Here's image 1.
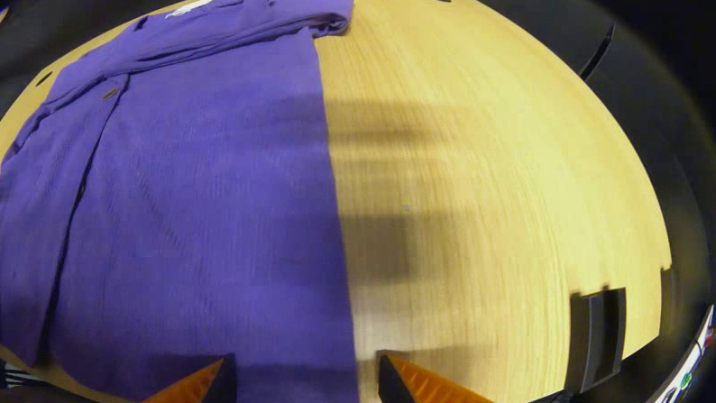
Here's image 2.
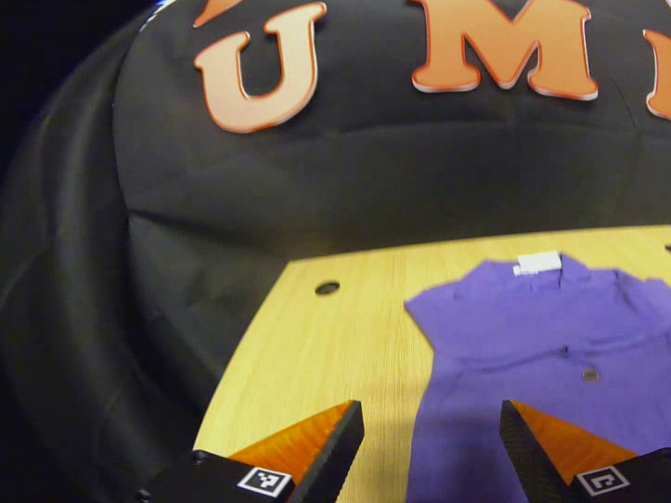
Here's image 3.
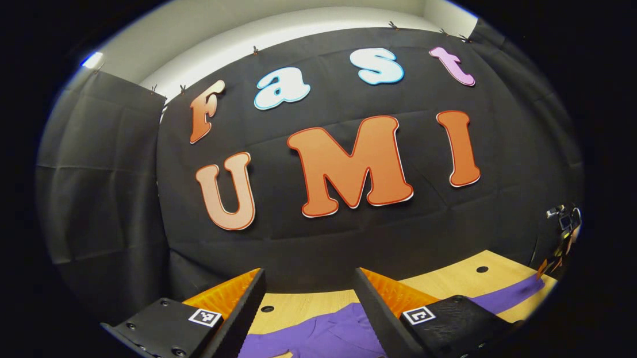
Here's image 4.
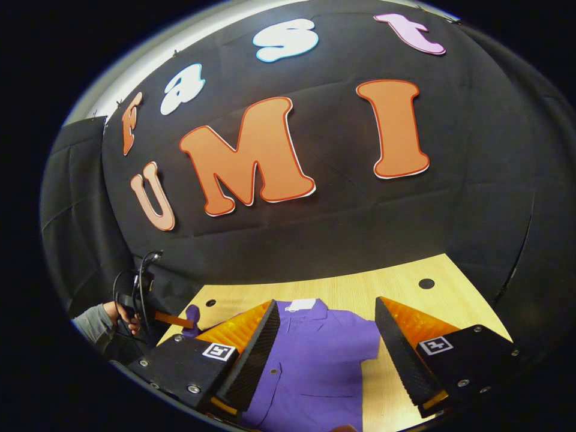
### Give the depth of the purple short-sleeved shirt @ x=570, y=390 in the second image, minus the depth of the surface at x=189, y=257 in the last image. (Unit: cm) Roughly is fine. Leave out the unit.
-50

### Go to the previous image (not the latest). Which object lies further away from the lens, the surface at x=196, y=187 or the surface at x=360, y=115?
surface at x=196, y=187

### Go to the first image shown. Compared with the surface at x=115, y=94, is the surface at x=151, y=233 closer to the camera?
Yep

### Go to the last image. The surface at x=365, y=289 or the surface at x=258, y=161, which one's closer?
surface at x=258, y=161

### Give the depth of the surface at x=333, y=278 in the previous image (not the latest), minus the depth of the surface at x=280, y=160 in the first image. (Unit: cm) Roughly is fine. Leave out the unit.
48

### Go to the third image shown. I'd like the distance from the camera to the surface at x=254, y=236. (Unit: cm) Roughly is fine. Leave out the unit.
67

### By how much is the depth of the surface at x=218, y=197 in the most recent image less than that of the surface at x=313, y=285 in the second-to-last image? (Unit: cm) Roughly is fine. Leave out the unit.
12

